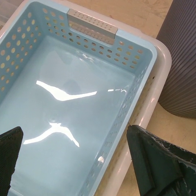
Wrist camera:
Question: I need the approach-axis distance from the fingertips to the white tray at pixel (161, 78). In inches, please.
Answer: 4.3 inches

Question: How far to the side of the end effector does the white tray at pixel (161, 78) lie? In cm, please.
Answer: 11.4 centimetres right

